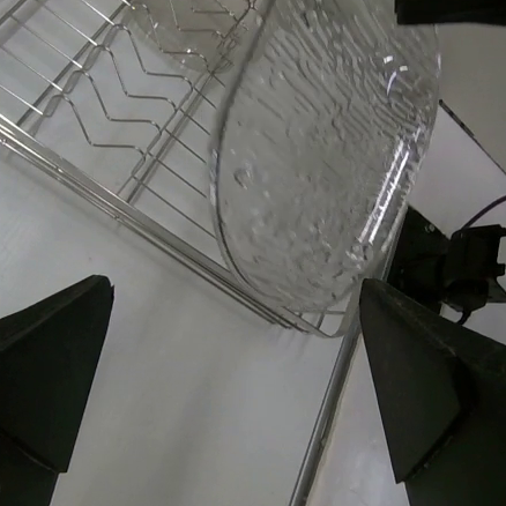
Along where the gripper points, the separation between its tips and the dish rack at pixel (22, 42) is 311 mm.
Aligning the TCP with the dish rack at pixel (22, 42) requires a shift to the left.
